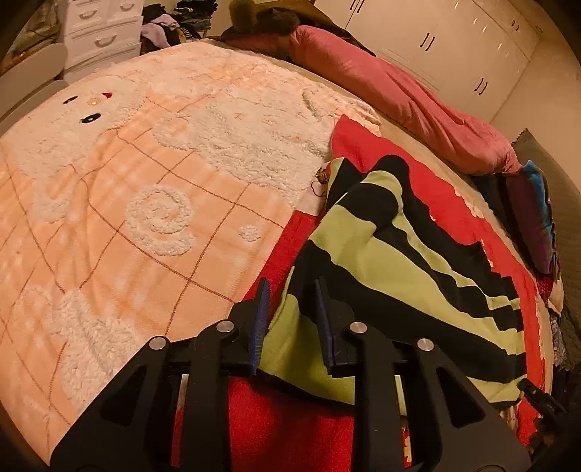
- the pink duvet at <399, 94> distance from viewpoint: 53 centimeters
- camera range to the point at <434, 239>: 23 centimeters
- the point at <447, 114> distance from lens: 55 centimeters
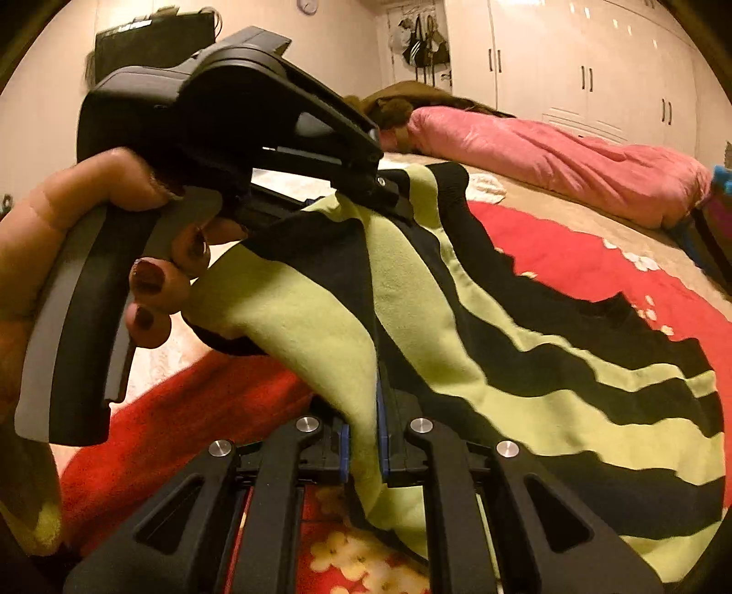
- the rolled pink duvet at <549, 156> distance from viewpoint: 49 centimeters
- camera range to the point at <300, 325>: 9 centimeters
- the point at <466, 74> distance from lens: 168 centimeters
